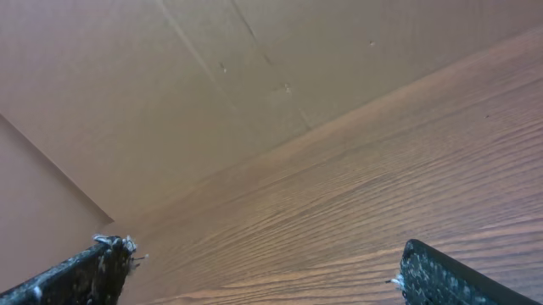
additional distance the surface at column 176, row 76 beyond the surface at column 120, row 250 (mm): 570
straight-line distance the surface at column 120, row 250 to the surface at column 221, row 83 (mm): 592
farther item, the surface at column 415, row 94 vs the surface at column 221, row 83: surface at column 221, row 83
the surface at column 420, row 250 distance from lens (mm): 84
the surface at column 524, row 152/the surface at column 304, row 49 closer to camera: surface at column 524, row 152
